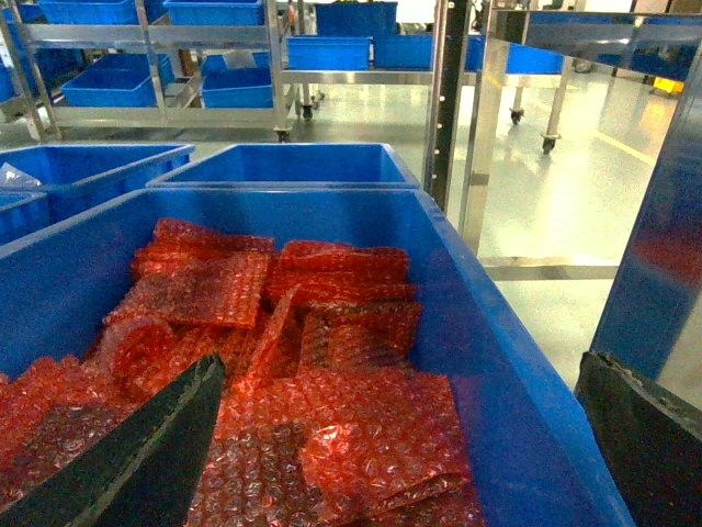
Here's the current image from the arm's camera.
How far from the camera would you say the spot at pixel (332, 335) is?
0.391 meters

Is the spot at pixel (70, 400) more distant from the camera than 0.51 meters? Write 1 for yes and 0 for no.
0

Could you check if the spot at pixel (386, 411) is closer to the camera than 0.12 meters? Write 1 for yes and 0 for no.
0

Which one is more in the foreground, the spot at pixel (341, 467) or the spot at pixel (205, 275)?
The spot at pixel (341, 467)

I'm trying to tell which is farther from the camera, the spot at pixel (373, 507) or the spot at pixel (320, 277).
The spot at pixel (320, 277)

